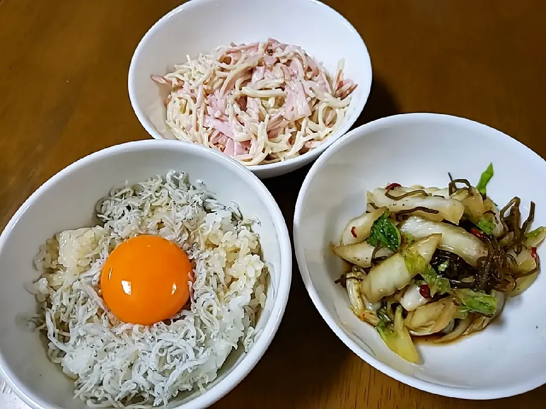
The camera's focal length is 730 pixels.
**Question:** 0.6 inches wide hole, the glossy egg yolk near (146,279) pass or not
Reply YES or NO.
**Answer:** NO.

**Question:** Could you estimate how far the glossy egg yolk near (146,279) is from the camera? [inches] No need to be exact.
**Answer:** 12 inches.

